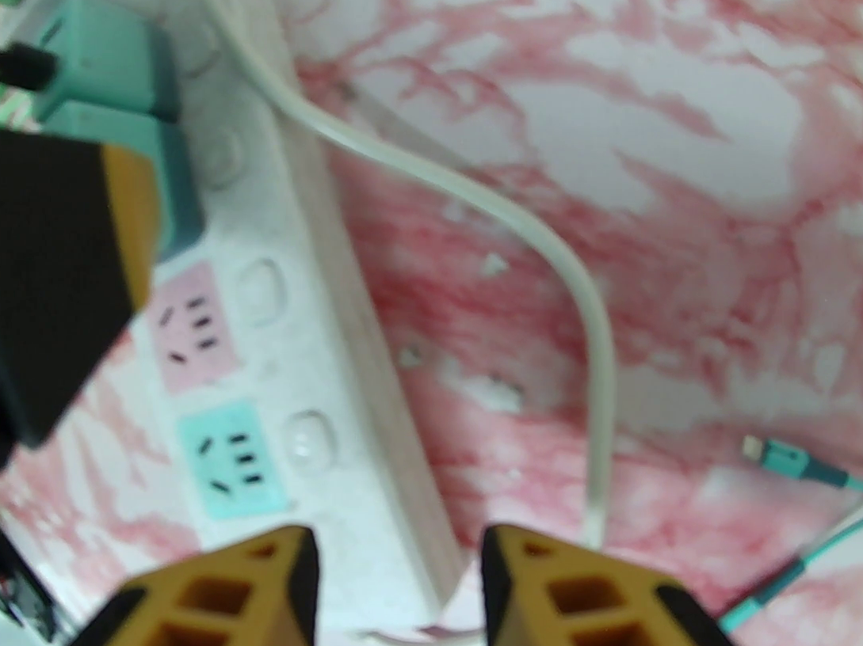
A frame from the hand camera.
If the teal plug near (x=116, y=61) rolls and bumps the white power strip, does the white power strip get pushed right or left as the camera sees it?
right
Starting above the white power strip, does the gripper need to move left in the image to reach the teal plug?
yes
